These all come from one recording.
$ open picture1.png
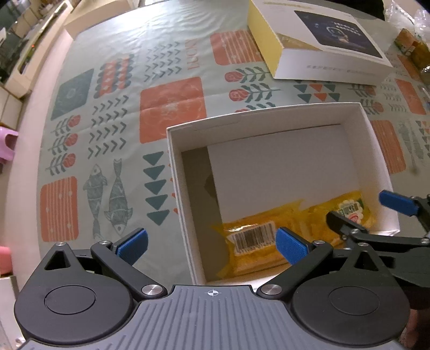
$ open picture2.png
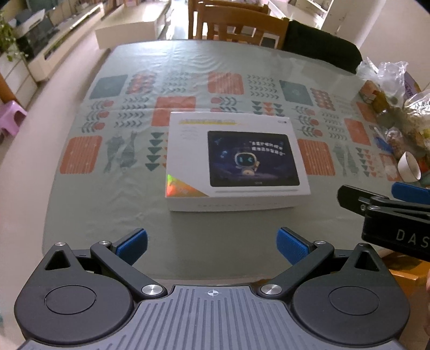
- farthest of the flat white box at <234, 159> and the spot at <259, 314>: The flat white box at <234, 159>
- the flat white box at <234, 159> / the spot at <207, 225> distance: 0.129 meters
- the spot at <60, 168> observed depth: 0.373 meters
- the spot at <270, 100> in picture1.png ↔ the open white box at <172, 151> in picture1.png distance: 0.178 meters
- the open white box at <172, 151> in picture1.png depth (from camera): 0.195 meters
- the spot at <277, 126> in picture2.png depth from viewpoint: 0.382 meters
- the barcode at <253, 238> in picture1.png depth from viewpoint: 0.195 meters
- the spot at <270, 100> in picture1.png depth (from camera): 0.277 meters
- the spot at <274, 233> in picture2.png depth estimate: 0.370 meters
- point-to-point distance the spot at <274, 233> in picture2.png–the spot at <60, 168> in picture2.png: 0.497 meters
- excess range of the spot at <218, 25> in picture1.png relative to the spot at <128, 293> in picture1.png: 0.268 meters
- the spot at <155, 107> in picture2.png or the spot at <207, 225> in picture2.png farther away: The spot at <155, 107> in picture2.png
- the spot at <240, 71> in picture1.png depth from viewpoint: 0.291 meters
